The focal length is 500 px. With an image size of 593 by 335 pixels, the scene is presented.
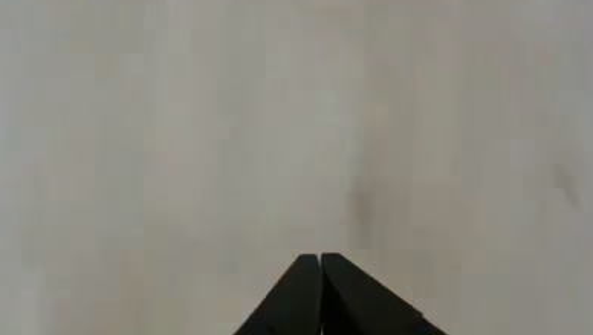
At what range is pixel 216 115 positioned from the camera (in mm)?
225

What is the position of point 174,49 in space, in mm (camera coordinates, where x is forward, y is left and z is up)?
(228, 56, 54)

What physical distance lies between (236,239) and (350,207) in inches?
2.10

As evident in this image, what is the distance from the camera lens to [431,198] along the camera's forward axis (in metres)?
0.220

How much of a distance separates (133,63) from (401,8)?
0.406 ft

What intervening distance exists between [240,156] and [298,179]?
0.028 meters

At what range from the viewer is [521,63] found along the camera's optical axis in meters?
0.221

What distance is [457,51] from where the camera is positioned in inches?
8.76

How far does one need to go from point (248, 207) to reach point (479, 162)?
10.3cm

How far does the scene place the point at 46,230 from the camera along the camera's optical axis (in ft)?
0.741

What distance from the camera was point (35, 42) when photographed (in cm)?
23.1

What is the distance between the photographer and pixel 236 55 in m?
0.226

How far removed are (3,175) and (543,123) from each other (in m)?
0.248

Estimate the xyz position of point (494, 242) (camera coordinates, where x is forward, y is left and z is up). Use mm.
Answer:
(218, -86, -33)

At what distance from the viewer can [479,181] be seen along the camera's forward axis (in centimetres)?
22.0

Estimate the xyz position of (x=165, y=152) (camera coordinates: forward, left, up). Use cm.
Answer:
(22.5, 6.0, 0.7)

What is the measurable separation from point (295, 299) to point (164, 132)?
0.163 metres

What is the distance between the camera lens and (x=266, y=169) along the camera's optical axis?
22.3cm
